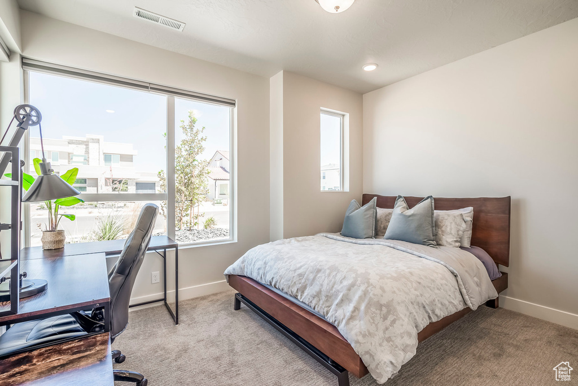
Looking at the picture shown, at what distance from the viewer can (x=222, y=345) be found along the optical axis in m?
2.13

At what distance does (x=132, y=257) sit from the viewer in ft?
4.85

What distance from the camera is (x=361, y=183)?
4254 mm

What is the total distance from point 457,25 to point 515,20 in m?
0.46

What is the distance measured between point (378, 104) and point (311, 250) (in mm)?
2648

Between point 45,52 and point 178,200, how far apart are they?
1694 millimetres

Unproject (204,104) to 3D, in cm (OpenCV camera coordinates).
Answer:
(-100, -105, 328)

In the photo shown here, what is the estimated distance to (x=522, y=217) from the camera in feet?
8.87

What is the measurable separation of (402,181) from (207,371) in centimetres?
312

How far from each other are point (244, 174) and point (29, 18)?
7.56 feet

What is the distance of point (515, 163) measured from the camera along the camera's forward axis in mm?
2744

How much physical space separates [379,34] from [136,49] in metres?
2.38

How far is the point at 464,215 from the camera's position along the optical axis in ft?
9.16

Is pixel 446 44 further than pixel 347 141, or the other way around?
pixel 347 141

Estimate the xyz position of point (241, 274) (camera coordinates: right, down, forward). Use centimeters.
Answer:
(-45, 79, 266)

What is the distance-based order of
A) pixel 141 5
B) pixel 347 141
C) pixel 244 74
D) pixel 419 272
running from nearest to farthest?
pixel 419 272 → pixel 141 5 → pixel 244 74 → pixel 347 141

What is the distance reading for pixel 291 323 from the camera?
197cm

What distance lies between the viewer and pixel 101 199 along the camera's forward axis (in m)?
2.65

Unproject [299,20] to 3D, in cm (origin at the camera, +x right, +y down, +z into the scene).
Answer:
(9, -150, 241)

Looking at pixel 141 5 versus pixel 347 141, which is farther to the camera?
pixel 347 141

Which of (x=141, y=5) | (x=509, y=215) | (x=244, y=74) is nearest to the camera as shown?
(x=141, y=5)

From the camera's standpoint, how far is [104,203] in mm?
2680

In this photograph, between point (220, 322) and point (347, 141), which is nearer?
point (220, 322)
